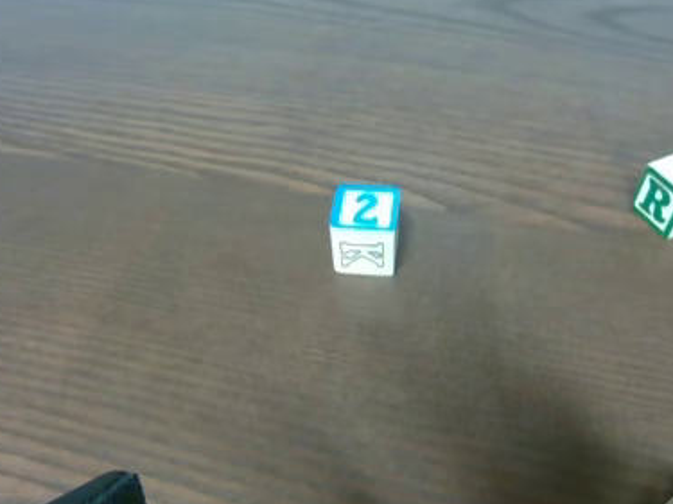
gripper aperture needed for the cube at (365, 203)?
Answer: The width across the cube at (365, 203) works out to 1.1 in.
What's the physical length of the cube at (365, 203)?
Answer: The longest visible dimension of the cube at (365, 203) is 1.6 in.
